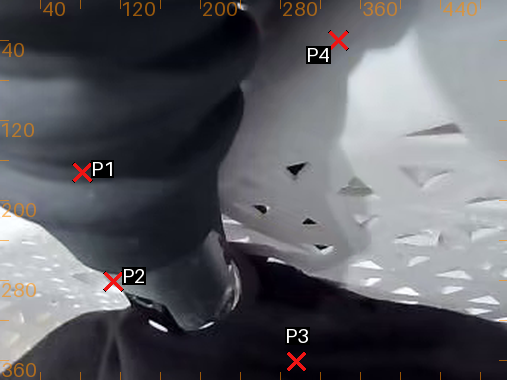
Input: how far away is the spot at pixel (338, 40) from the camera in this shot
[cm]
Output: 7 cm
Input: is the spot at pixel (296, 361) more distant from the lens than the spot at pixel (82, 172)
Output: yes
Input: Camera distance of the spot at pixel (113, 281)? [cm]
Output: 9 cm
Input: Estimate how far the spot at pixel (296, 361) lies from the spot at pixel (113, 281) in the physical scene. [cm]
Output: 5 cm
